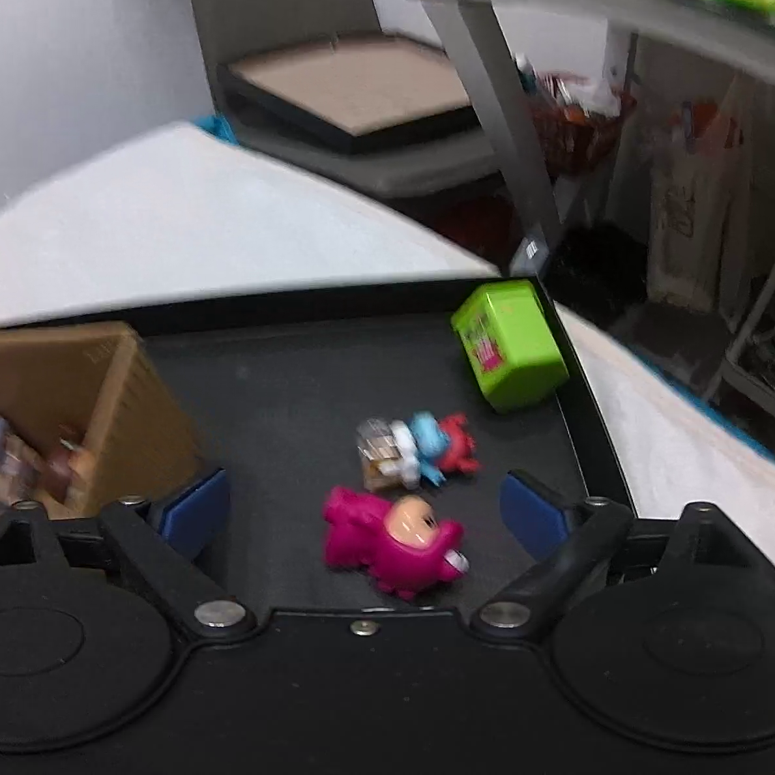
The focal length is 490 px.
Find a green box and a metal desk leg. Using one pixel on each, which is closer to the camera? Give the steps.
Green box: at (500, 326), depth: about 23.5 cm
Metal desk leg: at (468, 29), depth: about 29.8 cm
Comparison: 23.5 < 29.8
Answer: green box
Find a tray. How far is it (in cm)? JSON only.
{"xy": [276, 376], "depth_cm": 27.8}
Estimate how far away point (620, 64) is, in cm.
51.5
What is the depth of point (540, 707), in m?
0.039
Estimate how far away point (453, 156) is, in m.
0.552
